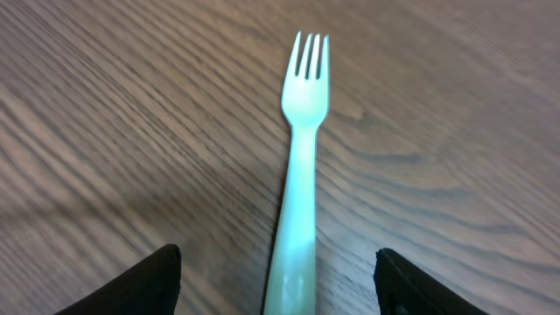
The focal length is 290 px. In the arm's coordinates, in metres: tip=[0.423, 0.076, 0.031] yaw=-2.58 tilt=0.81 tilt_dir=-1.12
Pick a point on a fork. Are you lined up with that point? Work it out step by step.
Fork: at (290, 288)
Where the gripper would land if lowered vertically: (269, 259)
Error right in the picture ≈ 0.010 m
Error up in the picture ≈ -0.012 m
Picture right, in the arm's axes = (cos(yaw), sin(yaw)) = (cos(-2.58), sin(-2.58)) = (-0.846, -0.533)
Picture up, in the arm's axes = (-sin(yaw), cos(yaw)) = (0.533, -0.846)
Move = error right · picture right + error up · picture up = 0.010 · (-0.846, -0.533) + (-0.012) · (0.533, -0.846) = (-0.015, 0.005) m
Target = tip + move = (0.423, 0.076) + (-0.015, 0.005) = (0.408, 0.081) m
Length of the move = √((-0.015)² + 0.005²) = 0.016 m
Lined up (within 0.02 m)? 0.016 < 0.02, so yes
